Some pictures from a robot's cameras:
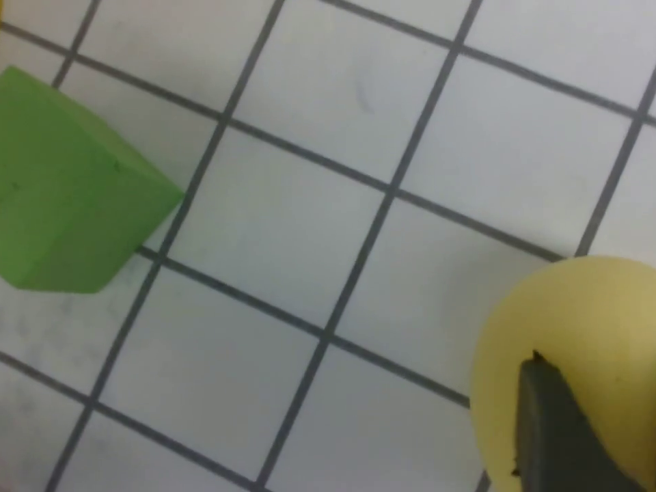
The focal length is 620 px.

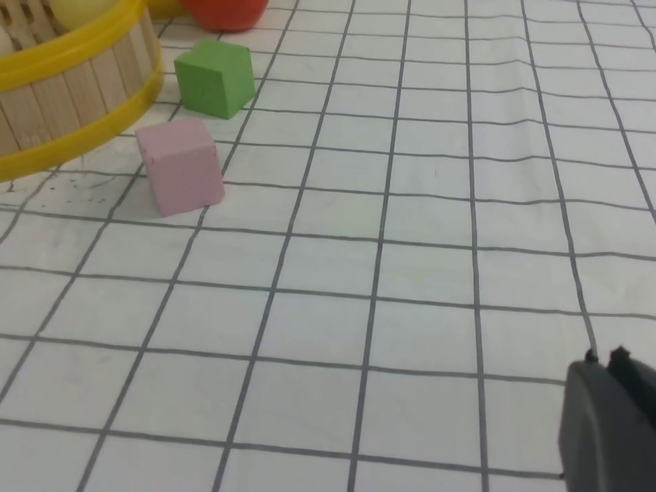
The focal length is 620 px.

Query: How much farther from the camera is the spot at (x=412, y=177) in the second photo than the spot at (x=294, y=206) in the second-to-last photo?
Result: 0.199 m
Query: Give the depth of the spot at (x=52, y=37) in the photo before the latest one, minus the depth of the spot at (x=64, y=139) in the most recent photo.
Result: -0.192 m
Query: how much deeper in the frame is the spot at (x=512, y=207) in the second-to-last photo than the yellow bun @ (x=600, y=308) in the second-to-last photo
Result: Approx. 0.042 m
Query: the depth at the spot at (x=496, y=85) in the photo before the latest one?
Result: Approx. 0.162 m
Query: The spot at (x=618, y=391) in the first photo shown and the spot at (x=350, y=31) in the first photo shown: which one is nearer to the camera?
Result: The spot at (x=618, y=391) in the first photo shown
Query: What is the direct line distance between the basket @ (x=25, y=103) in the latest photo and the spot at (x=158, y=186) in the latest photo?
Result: Approx. 0.093 m
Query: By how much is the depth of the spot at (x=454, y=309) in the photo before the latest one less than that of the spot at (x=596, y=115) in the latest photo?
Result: 0.251 m
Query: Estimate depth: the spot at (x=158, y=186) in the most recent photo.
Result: Approx. 0.329 m
